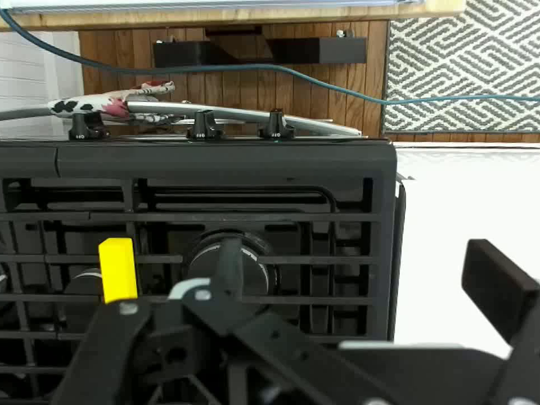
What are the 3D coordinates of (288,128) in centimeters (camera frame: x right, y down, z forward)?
(2.3, -9.5, 53.0)

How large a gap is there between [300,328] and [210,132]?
286mm

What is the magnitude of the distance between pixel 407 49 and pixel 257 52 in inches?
25.43

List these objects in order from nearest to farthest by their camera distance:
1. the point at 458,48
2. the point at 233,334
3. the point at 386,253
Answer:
the point at 233,334 < the point at 386,253 < the point at 458,48

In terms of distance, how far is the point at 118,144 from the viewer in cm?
47.2

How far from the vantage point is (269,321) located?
0.316 feet

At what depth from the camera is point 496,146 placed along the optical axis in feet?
4.330

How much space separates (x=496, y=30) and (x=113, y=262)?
1.393 meters

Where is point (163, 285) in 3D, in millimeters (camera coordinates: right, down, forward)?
(-134, 105, 522)

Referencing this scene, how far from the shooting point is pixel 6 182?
1.567ft

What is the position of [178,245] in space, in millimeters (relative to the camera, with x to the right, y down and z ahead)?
(-118, 56, 534)

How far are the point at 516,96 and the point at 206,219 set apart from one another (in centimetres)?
129.8

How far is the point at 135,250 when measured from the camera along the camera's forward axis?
48.6 centimetres

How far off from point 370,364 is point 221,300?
0.043 m

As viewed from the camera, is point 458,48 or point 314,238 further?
point 458,48

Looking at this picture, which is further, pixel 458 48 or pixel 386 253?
pixel 458 48

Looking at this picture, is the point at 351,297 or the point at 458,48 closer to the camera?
the point at 351,297

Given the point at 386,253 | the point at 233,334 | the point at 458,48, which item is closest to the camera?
the point at 233,334

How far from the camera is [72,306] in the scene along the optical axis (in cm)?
51.1

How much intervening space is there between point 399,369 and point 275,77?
1.385 meters

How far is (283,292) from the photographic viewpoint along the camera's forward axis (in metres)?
0.552

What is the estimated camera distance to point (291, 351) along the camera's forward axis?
86mm

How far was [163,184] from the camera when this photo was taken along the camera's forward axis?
48.1cm
